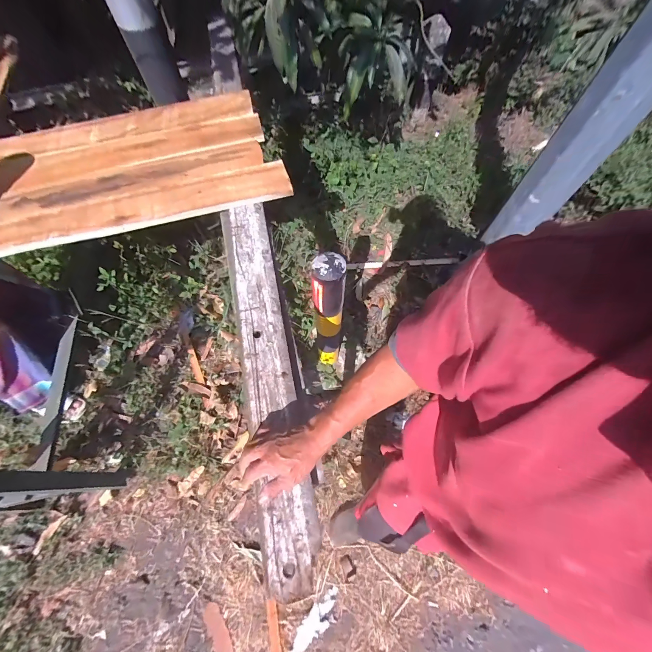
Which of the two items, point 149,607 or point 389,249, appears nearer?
point 149,607

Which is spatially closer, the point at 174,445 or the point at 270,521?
the point at 270,521

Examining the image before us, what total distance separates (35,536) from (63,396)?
520 mm

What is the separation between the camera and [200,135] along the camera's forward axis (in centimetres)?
88.7

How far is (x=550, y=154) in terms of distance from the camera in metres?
1.077

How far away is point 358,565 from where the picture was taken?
1.135 metres

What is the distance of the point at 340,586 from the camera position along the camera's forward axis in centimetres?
111.0

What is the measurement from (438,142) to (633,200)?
1.263 metres

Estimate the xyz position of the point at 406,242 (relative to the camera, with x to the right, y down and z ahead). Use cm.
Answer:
(45.6, -47.3, 167.7)

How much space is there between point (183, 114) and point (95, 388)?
1.193 metres

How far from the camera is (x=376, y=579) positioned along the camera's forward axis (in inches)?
44.16

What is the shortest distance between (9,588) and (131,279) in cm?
127.6

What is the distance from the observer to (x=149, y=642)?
1.038 m

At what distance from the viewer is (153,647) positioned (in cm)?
103.1

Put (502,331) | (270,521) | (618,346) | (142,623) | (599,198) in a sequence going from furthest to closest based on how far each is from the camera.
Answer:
(599,198) → (142,623) → (270,521) → (502,331) → (618,346)

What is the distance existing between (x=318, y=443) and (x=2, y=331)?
1291 millimetres

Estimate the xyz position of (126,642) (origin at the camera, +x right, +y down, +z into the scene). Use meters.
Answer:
(-0.697, 1.108, 1.039)

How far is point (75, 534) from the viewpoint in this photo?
44.79 inches

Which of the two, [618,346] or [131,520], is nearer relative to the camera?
[618,346]

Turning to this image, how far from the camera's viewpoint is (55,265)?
4.877 ft

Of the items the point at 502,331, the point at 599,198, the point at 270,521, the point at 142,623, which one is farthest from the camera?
the point at 599,198

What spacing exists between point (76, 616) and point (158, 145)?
5.367ft

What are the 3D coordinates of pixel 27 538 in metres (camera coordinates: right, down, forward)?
(-1.123, 0.799, 1.117)
